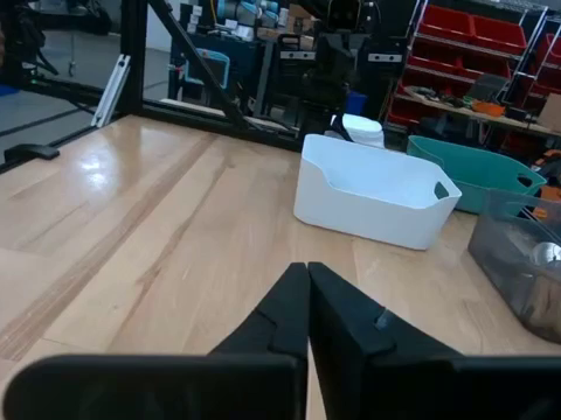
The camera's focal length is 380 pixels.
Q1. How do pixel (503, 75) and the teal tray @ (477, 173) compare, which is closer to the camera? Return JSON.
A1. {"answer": "teal tray @ (477, 173)"}

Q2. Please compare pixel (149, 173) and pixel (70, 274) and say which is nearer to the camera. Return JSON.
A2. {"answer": "pixel (70, 274)"}

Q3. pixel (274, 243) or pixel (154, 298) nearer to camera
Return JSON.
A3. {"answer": "pixel (154, 298)"}

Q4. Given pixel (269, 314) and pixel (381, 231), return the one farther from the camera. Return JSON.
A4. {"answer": "pixel (381, 231)"}

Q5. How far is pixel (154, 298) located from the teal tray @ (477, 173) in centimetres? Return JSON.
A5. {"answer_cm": 64.7}

